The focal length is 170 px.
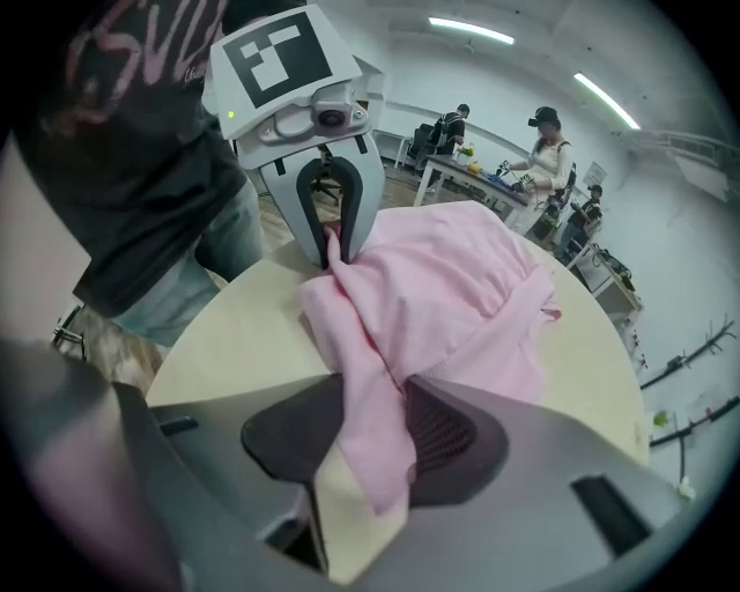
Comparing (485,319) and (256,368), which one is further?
(485,319)

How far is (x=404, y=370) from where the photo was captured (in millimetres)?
117

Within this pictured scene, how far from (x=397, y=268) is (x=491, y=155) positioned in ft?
15.318

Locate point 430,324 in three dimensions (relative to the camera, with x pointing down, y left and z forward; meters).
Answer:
(0.024, -0.041, 0.126)

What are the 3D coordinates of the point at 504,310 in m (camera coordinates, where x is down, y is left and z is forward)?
(0.016, -0.118, 0.138)

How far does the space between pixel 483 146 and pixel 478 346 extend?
4.694 m

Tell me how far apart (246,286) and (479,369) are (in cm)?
20.6

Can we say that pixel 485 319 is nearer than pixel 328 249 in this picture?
Yes

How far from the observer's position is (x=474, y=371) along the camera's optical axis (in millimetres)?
112

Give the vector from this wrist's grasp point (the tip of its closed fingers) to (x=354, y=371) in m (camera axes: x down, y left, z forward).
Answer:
(0.001, 0.007, 0.005)

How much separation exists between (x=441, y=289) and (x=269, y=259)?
168 mm

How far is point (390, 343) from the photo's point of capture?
12.5 centimetres

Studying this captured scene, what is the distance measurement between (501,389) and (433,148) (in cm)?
444.1

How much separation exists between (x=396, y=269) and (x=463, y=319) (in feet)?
0.233

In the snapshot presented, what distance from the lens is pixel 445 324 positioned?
12.8cm

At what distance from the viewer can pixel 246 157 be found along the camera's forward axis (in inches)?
3.58

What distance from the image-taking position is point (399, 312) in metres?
0.130

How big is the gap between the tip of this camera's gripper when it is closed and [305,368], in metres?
0.045

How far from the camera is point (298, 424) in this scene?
64mm

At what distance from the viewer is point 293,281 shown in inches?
5.86

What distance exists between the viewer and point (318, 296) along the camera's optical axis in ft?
0.418

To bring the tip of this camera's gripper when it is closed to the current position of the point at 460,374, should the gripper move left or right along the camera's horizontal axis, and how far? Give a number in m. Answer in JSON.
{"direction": "right", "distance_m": 0.067}

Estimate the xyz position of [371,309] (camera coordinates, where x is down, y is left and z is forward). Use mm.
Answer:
(13, 3, 132)

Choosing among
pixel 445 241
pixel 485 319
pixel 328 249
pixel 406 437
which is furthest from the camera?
pixel 445 241

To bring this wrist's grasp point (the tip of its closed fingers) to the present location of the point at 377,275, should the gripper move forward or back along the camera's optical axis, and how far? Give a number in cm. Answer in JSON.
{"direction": "forward", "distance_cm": 4.3}

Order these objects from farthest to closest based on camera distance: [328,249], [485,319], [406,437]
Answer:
[328,249], [485,319], [406,437]

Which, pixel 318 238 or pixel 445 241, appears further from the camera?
pixel 445 241
